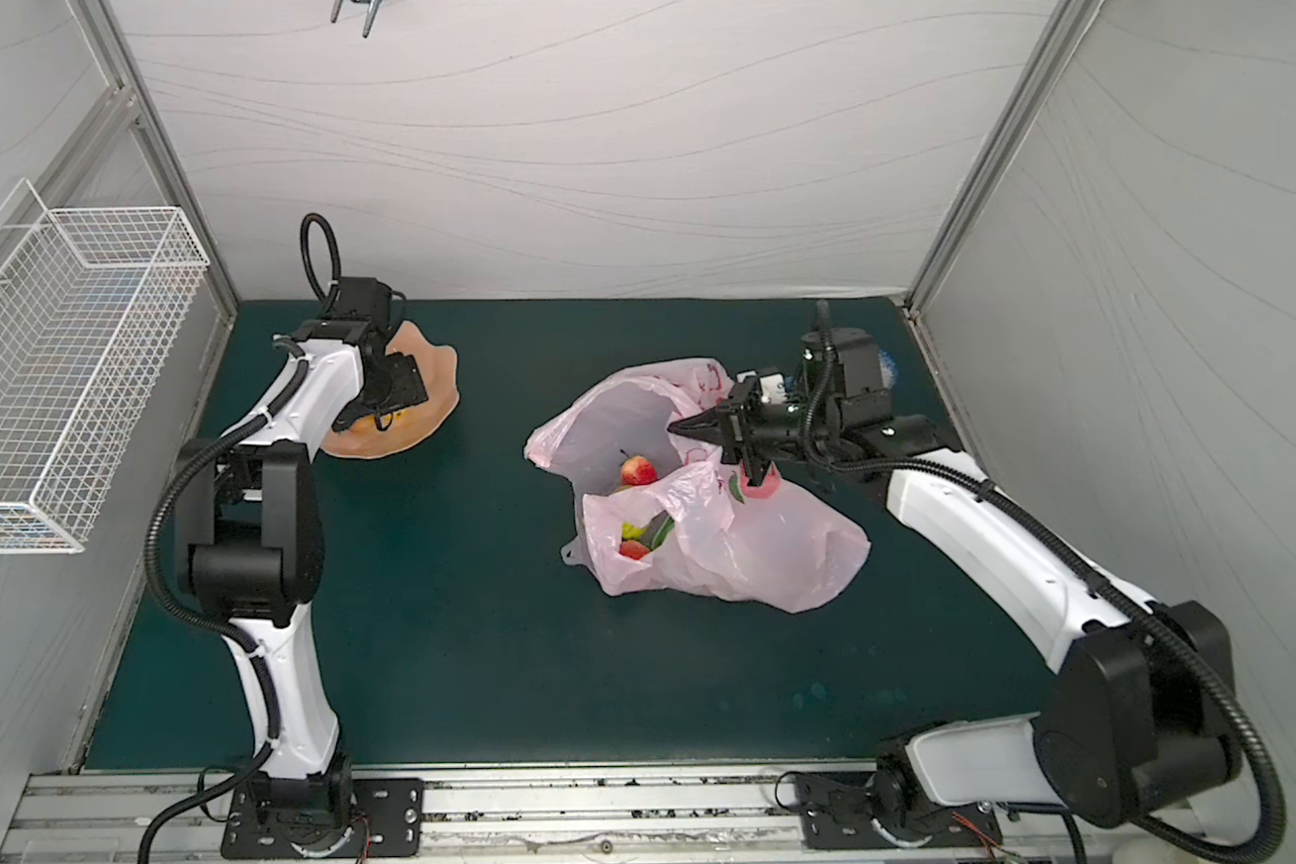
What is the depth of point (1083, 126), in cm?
91.5
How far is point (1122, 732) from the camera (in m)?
0.417
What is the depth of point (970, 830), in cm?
73.9
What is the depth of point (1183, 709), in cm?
45.0
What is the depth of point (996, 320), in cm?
108.9
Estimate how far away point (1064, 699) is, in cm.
45.2
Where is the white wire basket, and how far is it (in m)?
(11, 411), 0.701 m
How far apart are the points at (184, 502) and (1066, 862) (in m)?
0.895
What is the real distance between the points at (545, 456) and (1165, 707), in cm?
58.8
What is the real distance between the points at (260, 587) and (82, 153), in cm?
62.0
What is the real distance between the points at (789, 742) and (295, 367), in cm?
67.1
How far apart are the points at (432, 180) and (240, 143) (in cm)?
27.4
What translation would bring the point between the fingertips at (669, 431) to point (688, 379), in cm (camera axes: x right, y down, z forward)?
3.3, -5.6, 6.3
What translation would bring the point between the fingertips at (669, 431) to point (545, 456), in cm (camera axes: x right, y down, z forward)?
-13.8, 3.8, 7.3
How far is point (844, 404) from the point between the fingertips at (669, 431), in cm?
20.7
